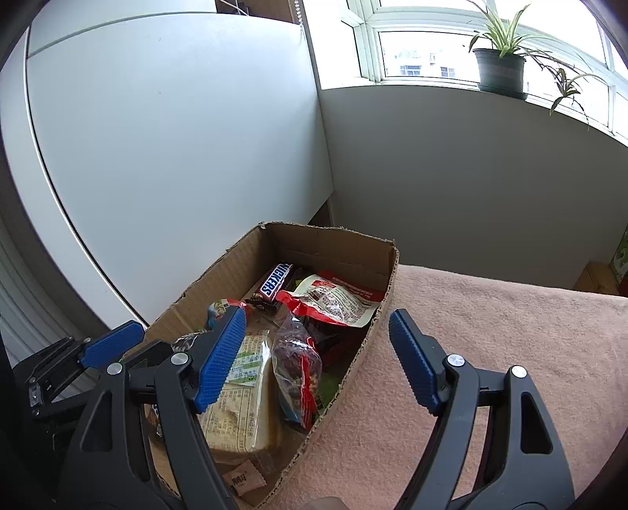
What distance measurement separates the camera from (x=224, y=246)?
369 mm

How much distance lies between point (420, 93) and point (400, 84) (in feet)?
0.175

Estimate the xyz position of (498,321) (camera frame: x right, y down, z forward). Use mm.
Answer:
(183, 74, 181)

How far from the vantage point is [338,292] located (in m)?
0.202

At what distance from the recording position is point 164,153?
0.800 feet

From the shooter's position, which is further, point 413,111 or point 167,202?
point 413,111

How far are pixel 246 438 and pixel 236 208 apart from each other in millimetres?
339

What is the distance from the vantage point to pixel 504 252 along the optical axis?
0.581 metres

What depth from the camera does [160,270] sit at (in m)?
0.264

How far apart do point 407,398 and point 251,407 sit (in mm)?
119

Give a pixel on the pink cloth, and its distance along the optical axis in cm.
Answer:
(510, 326), 17.2 cm

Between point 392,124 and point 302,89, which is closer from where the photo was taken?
point 302,89

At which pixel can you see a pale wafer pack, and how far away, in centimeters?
(240, 396), 14.1 centimeters

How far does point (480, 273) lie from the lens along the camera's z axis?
0.663 m

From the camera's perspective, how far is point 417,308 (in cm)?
21.8

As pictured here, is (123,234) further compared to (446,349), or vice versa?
(123,234)

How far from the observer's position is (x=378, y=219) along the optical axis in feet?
2.374

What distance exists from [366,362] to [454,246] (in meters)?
0.616

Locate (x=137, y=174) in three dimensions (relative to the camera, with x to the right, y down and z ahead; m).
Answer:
(-0.207, -0.085, 0.215)
